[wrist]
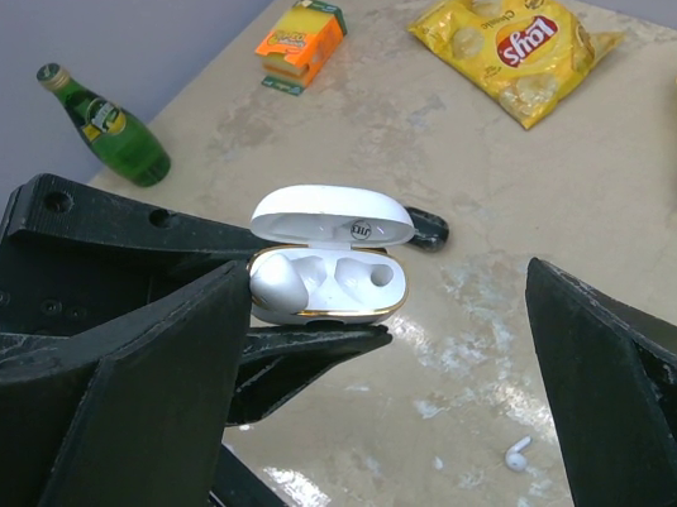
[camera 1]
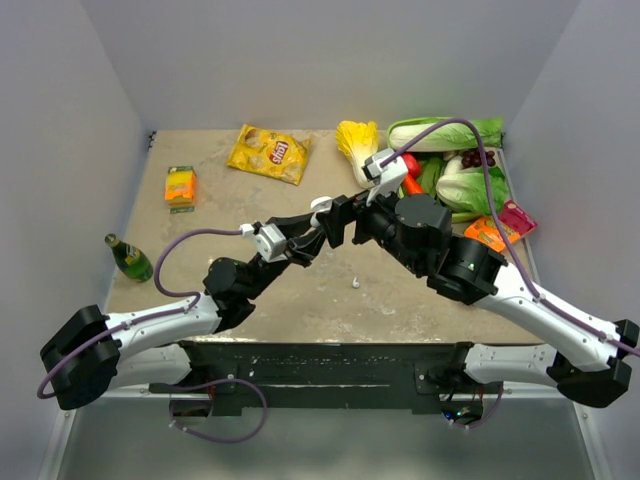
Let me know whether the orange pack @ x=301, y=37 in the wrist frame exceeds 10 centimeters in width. no
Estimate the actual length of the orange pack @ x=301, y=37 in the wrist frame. 14.5 centimeters
